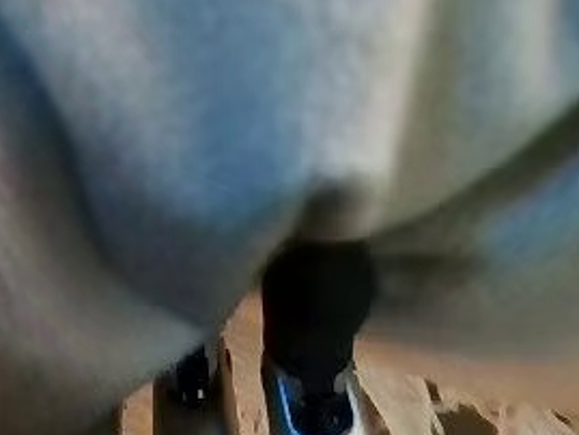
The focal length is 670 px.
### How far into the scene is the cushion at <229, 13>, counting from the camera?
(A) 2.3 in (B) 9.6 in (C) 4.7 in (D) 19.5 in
A

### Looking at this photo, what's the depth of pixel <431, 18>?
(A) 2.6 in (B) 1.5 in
A

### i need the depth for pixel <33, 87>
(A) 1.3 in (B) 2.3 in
B

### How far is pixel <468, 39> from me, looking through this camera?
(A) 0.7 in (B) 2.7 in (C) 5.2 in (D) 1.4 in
B

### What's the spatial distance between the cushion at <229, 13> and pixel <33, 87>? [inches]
0.7 in

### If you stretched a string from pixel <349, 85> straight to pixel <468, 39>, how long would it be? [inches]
0.5 in

